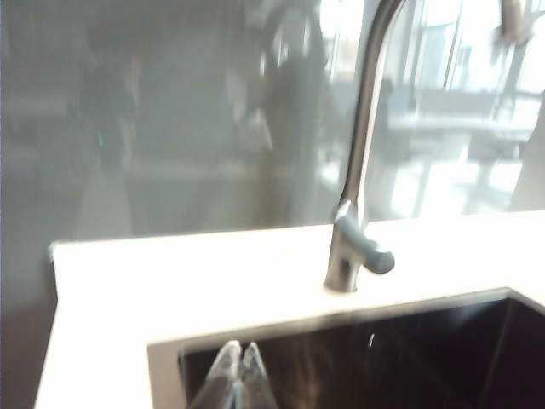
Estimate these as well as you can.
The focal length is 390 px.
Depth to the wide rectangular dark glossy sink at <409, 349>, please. I'd estimate 48.1cm.
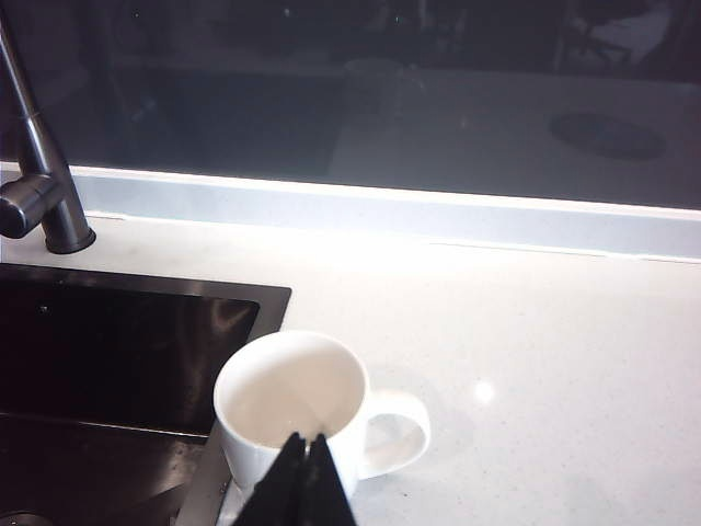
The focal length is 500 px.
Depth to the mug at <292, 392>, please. I'd estimate 32.4cm.
